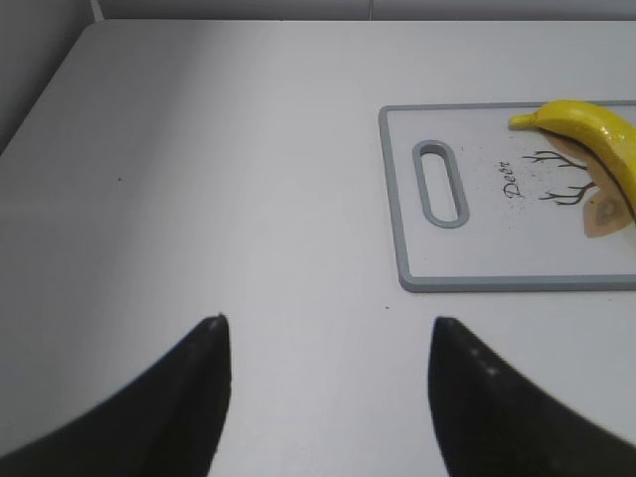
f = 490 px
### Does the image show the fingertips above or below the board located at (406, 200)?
The fingertips appear below the board located at (406, 200) in the image.

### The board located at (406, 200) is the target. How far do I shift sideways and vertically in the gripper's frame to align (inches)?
Move the gripper 2.9 in right and 2.4 in down.

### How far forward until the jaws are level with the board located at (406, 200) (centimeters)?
It's 31.9 cm.

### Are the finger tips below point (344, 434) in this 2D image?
No.

